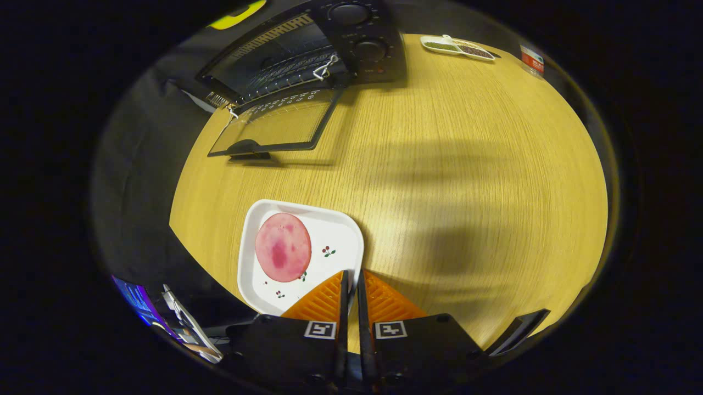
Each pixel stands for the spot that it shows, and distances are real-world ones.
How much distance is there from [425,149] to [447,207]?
0.223 feet

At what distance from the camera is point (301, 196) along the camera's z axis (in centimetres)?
19.6

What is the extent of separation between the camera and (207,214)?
270 millimetres

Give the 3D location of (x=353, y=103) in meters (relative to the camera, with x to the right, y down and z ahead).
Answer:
(-0.002, -0.152, 0.202)

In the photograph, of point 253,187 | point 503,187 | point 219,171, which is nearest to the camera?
point 503,187

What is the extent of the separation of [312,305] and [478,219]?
14.9 centimetres

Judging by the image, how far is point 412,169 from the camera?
16.1 centimetres

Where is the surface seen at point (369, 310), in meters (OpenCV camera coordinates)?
(0.008, 0.071, 0.088)

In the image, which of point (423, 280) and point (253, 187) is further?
point (253, 187)

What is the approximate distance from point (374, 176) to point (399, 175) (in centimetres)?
2.5

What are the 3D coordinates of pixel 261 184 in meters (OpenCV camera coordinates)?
(-0.132, -0.033, 0.225)

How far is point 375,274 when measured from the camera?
0.15 meters

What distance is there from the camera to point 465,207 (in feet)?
0.45

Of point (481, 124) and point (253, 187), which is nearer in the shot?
point (481, 124)

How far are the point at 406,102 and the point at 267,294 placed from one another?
0.31 metres

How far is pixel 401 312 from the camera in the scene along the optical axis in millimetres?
84

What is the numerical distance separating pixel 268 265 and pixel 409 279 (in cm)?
15.1

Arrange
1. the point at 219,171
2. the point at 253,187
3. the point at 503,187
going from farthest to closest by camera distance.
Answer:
the point at 219,171, the point at 253,187, the point at 503,187

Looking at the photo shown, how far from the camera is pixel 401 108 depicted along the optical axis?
178 mm

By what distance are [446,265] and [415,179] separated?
3.67 inches

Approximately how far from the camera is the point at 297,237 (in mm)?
173

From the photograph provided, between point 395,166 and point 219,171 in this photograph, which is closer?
point 395,166

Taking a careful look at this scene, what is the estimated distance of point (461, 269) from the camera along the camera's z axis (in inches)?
4.97
